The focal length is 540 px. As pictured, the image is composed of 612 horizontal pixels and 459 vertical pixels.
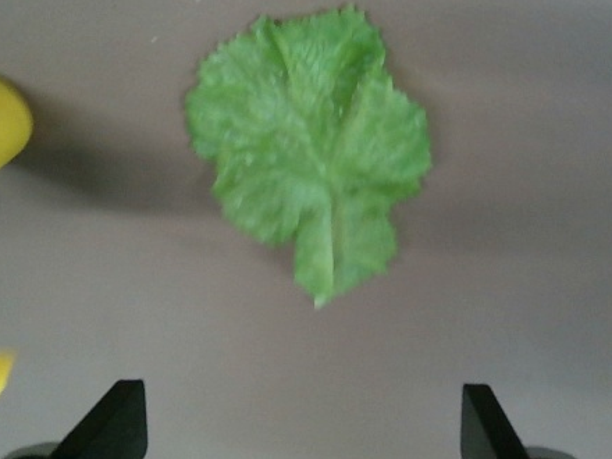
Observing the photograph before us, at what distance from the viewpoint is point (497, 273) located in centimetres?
32.4

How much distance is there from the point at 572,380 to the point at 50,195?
0.358 m

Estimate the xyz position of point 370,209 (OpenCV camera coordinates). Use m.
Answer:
(0.034, -0.011, 0.282)

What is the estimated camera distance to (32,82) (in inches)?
10.87

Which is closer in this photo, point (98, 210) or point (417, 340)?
point (98, 210)

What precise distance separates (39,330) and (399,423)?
0.845 feet

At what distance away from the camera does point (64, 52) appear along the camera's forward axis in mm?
267

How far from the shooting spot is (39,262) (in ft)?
1.106

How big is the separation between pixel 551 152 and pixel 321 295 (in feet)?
0.490

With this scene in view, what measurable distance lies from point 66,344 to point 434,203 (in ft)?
0.851

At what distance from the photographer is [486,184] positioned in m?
0.292

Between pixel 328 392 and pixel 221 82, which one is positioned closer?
pixel 221 82

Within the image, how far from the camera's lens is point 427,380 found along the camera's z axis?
0.376 metres

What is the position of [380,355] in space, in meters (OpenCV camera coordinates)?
(0.051, 0.084, 0.365)

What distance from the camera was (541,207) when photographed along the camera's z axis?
0.298 metres

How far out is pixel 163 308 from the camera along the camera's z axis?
35.2cm

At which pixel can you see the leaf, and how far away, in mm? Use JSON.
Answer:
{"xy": [306, 163], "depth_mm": 267}

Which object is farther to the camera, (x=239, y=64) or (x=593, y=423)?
(x=593, y=423)
